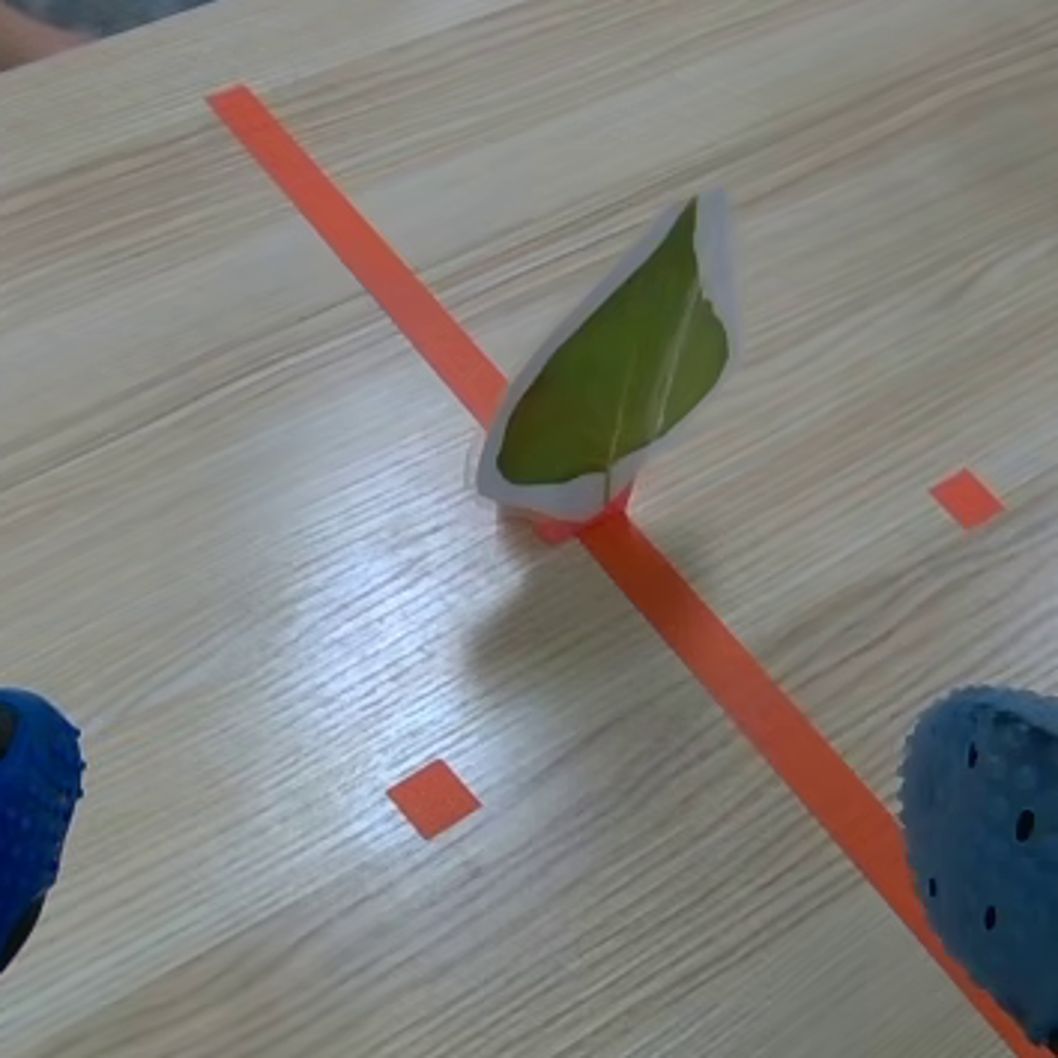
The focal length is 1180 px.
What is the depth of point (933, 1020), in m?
0.31
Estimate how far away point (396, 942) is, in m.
0.32
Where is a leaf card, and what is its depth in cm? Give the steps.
Position in the image: (650, 339)
Opposite edges: (504, 504), (731, 253)
Size in the image = √((731 - 504)² + (504 - 253)²) = 338 px
Actual size ≈ 9.3 cm
Depth = focal length × actual size / size in the image = 1180 × 9.3 / 338 = 32.5 cm
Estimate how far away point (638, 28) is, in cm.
51.0
